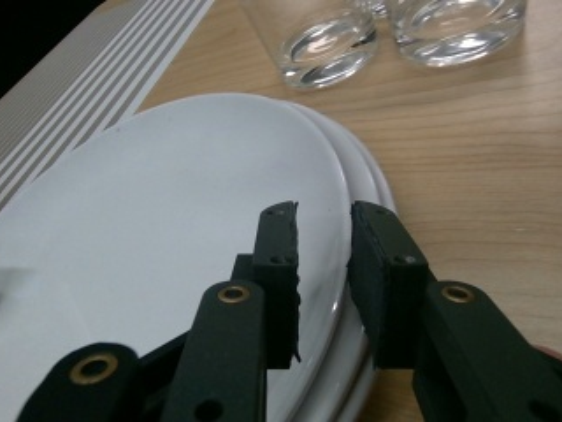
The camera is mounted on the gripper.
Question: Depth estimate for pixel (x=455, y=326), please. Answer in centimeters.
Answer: 6.1 centimeters

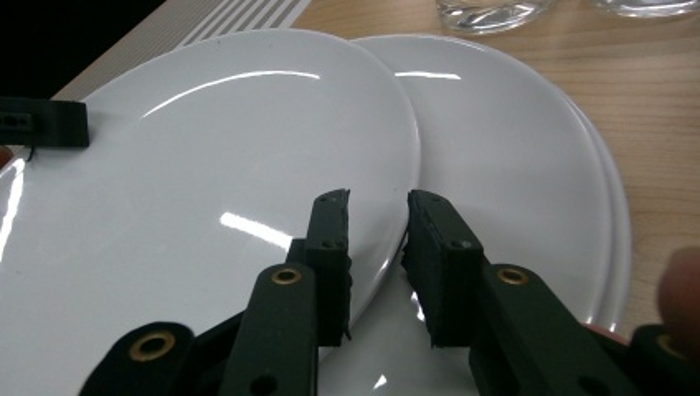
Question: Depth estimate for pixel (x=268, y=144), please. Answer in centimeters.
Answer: 18.7 centimeters

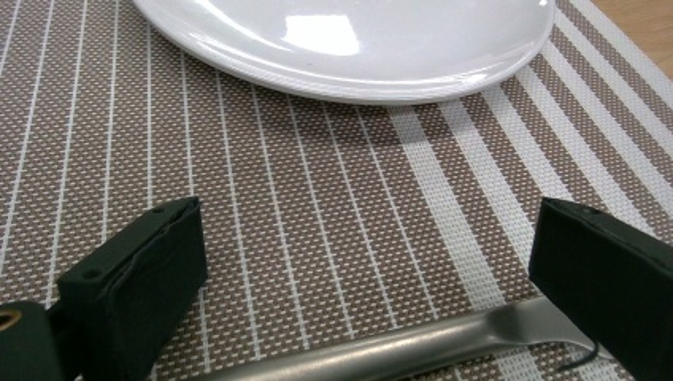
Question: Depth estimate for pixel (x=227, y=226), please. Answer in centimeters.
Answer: 10.7 centimeters

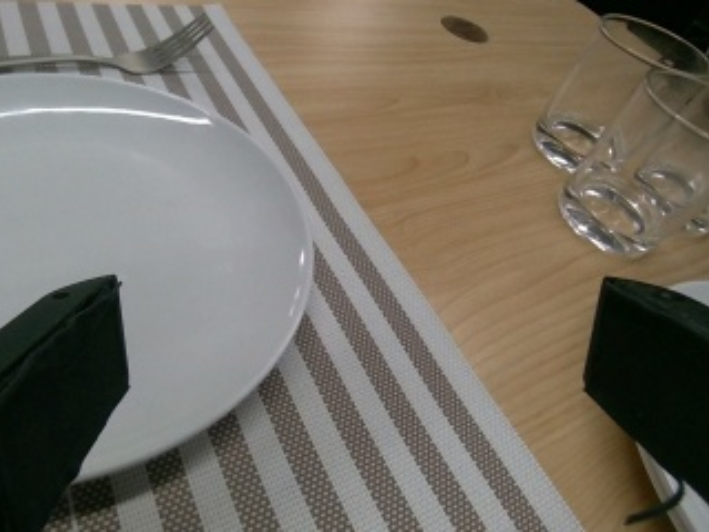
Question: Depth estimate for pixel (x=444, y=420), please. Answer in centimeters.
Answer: 19.9 centimeters

